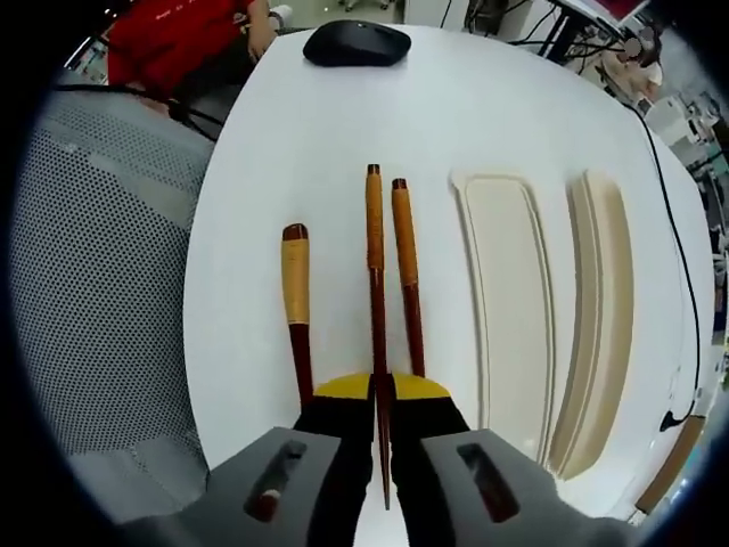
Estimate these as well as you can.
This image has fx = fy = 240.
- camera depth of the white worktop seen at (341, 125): 14.4cm
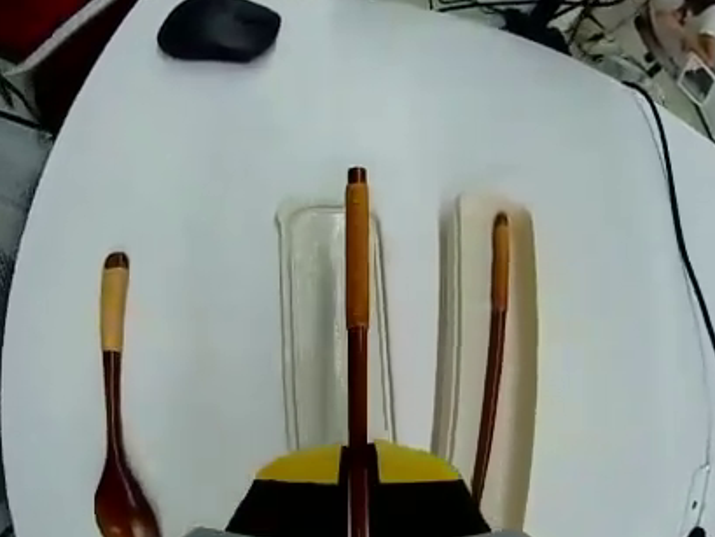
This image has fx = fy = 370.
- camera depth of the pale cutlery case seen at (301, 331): 18.8cm
